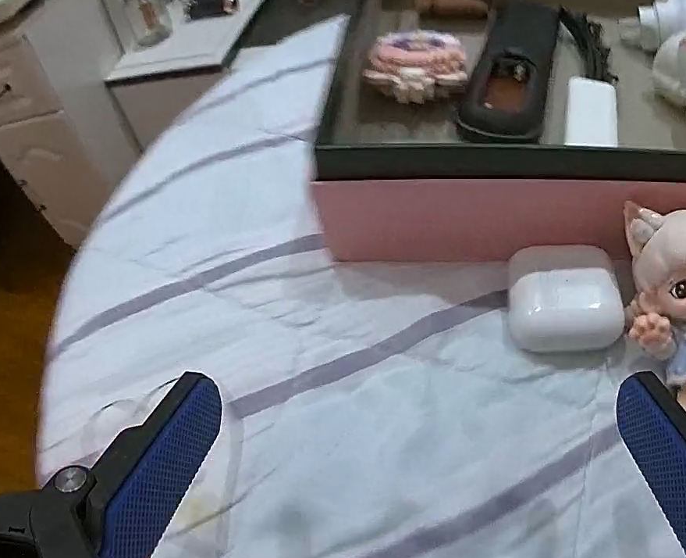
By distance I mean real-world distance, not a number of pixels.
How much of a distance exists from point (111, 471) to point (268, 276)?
0.127 meters

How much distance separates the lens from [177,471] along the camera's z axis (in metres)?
0.093

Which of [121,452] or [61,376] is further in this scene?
[61,376]

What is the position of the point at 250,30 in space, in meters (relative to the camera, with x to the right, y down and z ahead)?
(-0.215, -0.528, 0.931)

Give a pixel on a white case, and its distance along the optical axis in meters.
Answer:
(565, 298), 0.154 meters

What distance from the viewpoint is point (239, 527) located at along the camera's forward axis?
14.4 cm

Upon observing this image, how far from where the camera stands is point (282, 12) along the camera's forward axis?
37.89 inches

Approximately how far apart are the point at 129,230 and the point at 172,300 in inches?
2.16

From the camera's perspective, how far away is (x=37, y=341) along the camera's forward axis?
1.099m

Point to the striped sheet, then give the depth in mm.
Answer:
(349, 474), 150 mm

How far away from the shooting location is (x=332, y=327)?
18.1 centimetres

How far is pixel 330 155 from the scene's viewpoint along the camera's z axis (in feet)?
0.507

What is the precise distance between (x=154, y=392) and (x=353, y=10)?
194 mm

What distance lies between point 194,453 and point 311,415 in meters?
0.067

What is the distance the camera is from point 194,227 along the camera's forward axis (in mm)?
217

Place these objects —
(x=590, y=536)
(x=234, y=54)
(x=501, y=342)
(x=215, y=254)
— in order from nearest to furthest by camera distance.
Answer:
(x=590, y=536) → (x=501, y=342) → (x=215, y=254) → (x=234, y=54)

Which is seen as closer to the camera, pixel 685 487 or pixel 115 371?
pixel 685 487

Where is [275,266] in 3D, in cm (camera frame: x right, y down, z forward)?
(-2.8, -0.5, 19.9)

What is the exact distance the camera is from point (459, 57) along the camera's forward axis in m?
0.222
